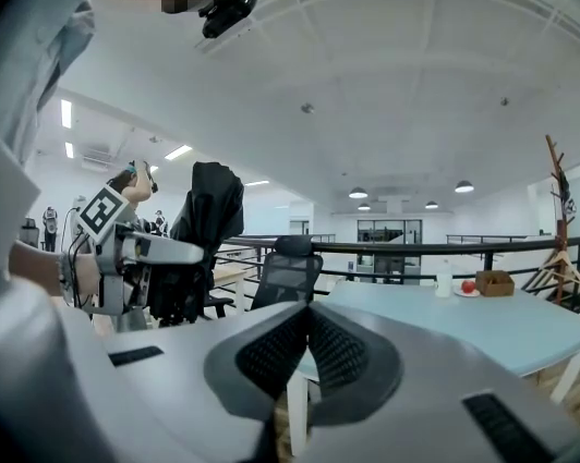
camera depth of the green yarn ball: no green yarn ball visible
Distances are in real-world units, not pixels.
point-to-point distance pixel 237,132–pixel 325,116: 1.8 m
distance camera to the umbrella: 0.2 m
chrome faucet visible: nope
